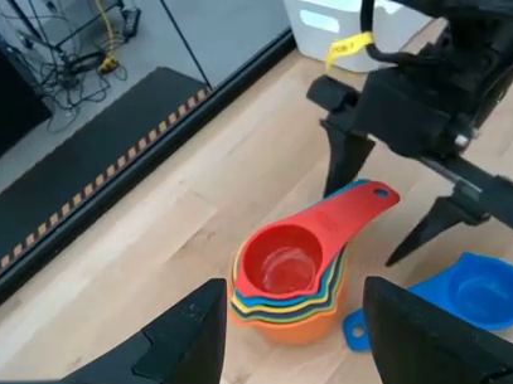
If you number the objects in this photo along a horizontal line so that the red plastic measuring cup near (291, 249) gets a larger number than the light blue cup near (482, 290), do you start counting from the right or left? Right
To avoid crossing, the arm entering from the image's right edge should take which object, the light blue cup near (482, 290) or the red plastic measuring cup near (291, 249)? The light blue cup
